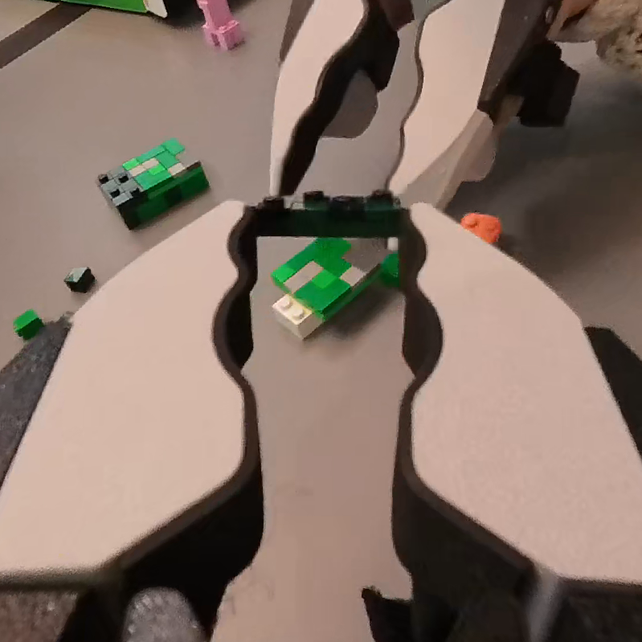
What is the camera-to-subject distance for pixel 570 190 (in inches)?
11.06

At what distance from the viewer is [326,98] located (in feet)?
0.805

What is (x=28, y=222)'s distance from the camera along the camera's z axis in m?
0.348

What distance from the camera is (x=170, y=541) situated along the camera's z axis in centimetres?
6.8

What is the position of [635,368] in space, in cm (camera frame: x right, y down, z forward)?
(4.2, 0.5, 8.8)

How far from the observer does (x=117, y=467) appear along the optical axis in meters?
0.075

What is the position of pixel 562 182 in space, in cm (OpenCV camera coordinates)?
(10.8, -6.4, 28.4)

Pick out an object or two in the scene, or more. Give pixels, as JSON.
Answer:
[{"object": "orange brick separator", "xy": [480, 225]}]

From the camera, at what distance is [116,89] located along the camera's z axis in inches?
16.84

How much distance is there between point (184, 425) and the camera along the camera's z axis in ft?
0.261

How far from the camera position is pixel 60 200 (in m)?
0.356
